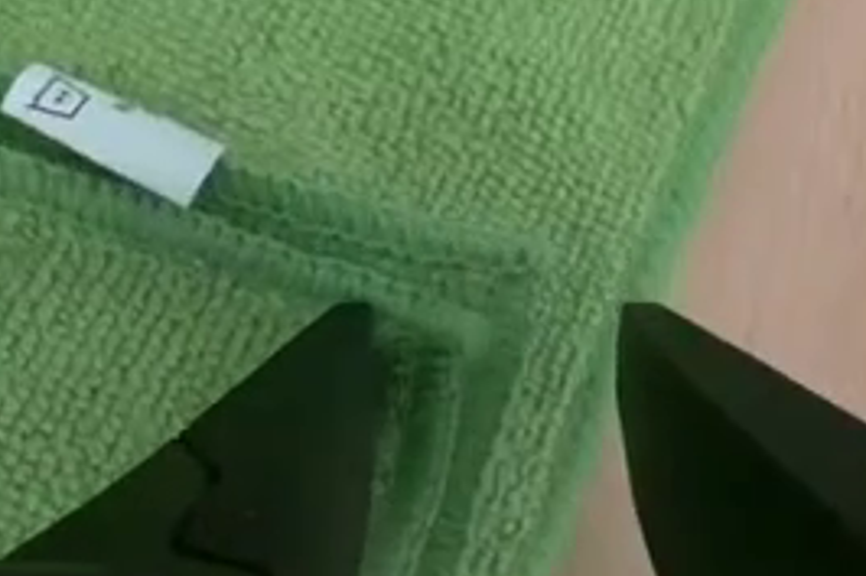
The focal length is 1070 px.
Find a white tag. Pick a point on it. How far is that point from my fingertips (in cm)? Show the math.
Where the fingertips would meet: at (518, 342), depth ≈ 10.9 cm
White tag: at (135, 141), depth ≈ 11.7 cm
Forward = object depth - fingertip depth = 11.7 - 10.9 = 0.8 cm
Right of the fingertips ≈ -4.1 cm
Down from the fingertips ≈ -2.1 cm
Distance = √(forward² + right² + down²) = √(0.8² + (-4.1)² + (-2.1)²) = 4.7 cm
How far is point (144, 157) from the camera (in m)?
0.12
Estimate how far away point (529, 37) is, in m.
0.13
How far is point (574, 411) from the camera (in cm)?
12.1
